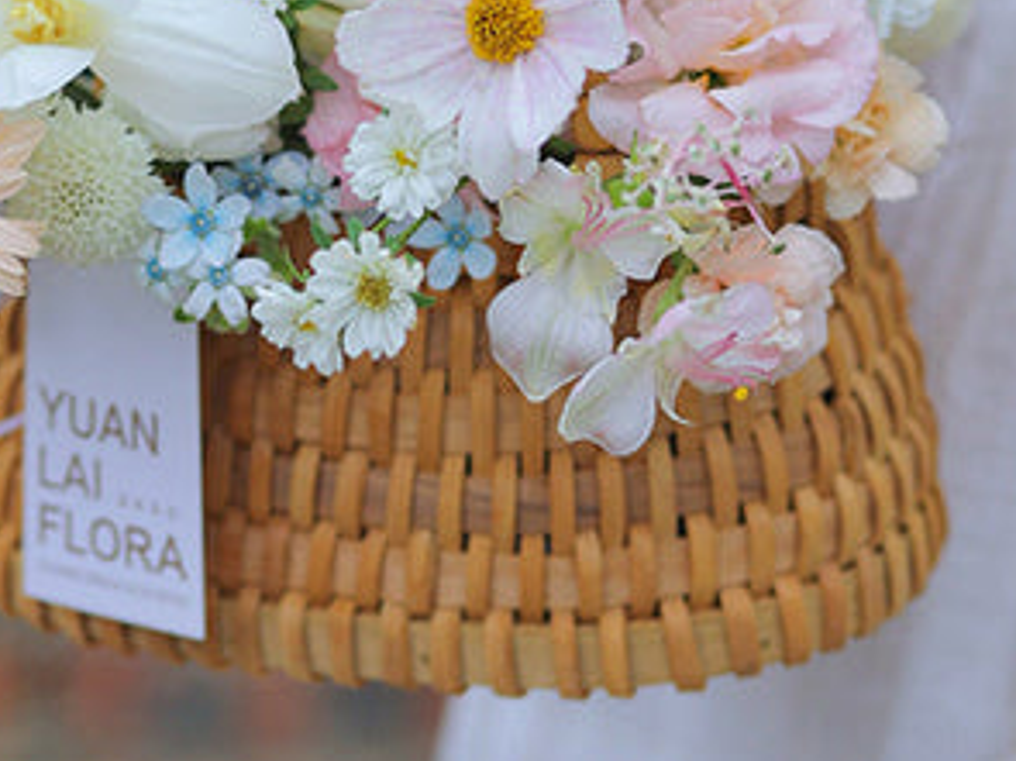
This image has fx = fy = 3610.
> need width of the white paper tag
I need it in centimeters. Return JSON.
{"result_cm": 3.5}
